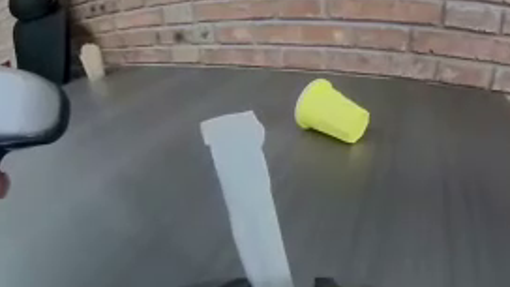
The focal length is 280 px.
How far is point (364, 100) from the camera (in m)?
0.481
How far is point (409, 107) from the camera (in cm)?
44.3
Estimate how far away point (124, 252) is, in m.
0.228
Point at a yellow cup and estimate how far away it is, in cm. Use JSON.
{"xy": [321, 109], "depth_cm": 35.0}
